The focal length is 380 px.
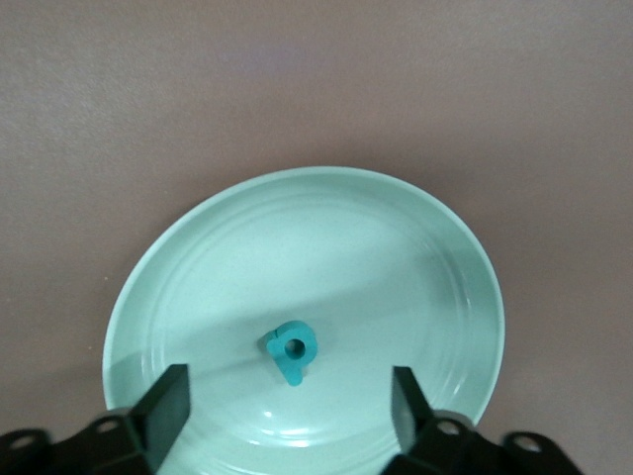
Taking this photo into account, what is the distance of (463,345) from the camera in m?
0.216

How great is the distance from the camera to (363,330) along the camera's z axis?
21.2cm

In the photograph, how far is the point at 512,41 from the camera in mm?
194

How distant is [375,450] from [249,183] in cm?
17.7

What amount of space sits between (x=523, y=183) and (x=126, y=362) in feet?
0.736

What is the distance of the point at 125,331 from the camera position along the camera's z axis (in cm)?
16.7

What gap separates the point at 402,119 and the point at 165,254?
0.427 ft

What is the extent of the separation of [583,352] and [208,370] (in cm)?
23.8

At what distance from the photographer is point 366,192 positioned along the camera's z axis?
0.584ft

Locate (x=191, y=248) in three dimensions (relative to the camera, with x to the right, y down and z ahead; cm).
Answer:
(-5.7, 0.4, 17.2)

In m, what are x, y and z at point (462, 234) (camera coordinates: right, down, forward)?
(0.069, -0.002, 0.184)

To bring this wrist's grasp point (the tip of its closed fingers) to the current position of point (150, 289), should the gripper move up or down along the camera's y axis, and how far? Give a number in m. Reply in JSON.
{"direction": "up", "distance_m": 0.038}

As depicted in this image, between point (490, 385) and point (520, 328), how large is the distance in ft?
0.159

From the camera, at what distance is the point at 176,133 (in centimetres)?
17.5

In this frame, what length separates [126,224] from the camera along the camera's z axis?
0.588ft

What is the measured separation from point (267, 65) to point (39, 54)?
9.5 cm

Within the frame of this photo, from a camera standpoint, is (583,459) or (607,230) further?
(583,459)

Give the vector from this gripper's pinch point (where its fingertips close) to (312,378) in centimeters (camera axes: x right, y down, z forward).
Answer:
(0.7, 1.8, 4.9)

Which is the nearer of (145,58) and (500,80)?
(145,58)

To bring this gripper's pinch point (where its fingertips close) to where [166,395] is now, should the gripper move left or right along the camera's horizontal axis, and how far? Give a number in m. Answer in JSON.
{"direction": "left", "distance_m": 0.041}

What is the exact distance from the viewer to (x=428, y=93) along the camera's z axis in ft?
0.631

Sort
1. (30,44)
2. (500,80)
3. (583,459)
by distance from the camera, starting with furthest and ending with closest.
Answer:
(583,459)
(500,80)
(30,44)

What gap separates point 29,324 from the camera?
0.181 m

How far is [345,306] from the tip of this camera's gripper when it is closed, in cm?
5.5

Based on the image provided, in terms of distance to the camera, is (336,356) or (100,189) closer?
(100,189)

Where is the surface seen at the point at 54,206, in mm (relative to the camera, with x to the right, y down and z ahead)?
(-120, -15, 172)

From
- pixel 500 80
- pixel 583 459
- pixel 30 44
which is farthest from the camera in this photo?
pixel 583 459
